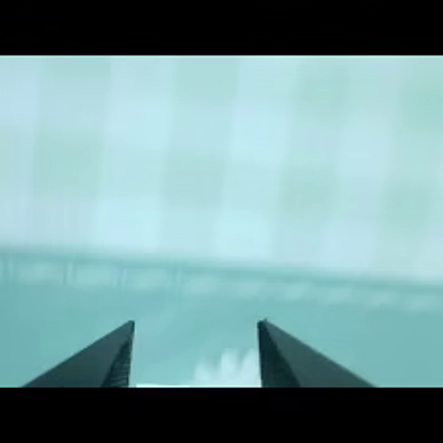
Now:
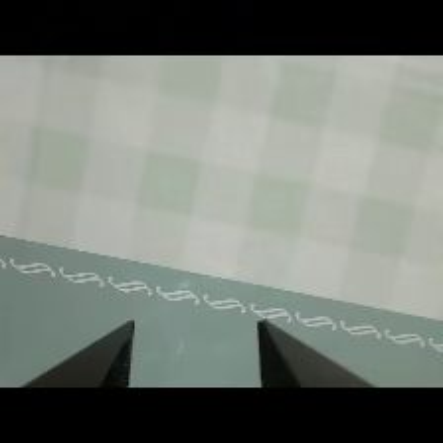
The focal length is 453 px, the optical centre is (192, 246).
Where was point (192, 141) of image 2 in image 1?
[100, 106]
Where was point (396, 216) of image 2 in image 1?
[325, 178]
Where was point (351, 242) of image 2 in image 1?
[280, 207]
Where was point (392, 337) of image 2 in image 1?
[323, 299]
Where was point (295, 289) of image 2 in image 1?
[226, 262]
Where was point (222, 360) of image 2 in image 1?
[154, 342]
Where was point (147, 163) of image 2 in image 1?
[48, 134]
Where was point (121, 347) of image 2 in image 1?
on the gripper
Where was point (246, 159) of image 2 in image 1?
[163, 124]
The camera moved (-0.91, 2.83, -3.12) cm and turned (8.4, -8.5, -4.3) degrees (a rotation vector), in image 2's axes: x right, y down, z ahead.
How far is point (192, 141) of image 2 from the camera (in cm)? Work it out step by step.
Match in image 1: (100, 106)
Lens distortion: small
Without the rotation = (100, 106) rotated by (-8.4, 8.5, 4.3) degrees = (178, 174)
Disparity in y = 174 − 141 = 33 px
Pixels from centre = 174 − 246 = -72 px
Depth = (focal length × move down − pixels from centre × move ahead) ÷ disparity = (453 × 2.83 − (-72) × (-3.12)) ÷ 33 = (1281.99 − 224.64) ÷ 33 = 1057.35 ÷ 33 = 32.0 cm
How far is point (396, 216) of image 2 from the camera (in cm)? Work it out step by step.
Match in image 1: (325, 178)
Lens distortion: small
Without the rotation = (325, 178) rotated by (-8.4, 8.5, 4.3) degrees = (403, 256)
Disparity in y = 256 − 216 = 40 px
Pixels from centre = 256 − 246 = 10 px
Depth = (focal length × move down − pixels from centre × move ahead) ÷ disparity = (453 × 2.83 − 10 × (-3.12)) ÷ 40 = (1281.99 − (-31.2)) ÷ 40 = 1313.19 ÷ 40 = 32.8 cm
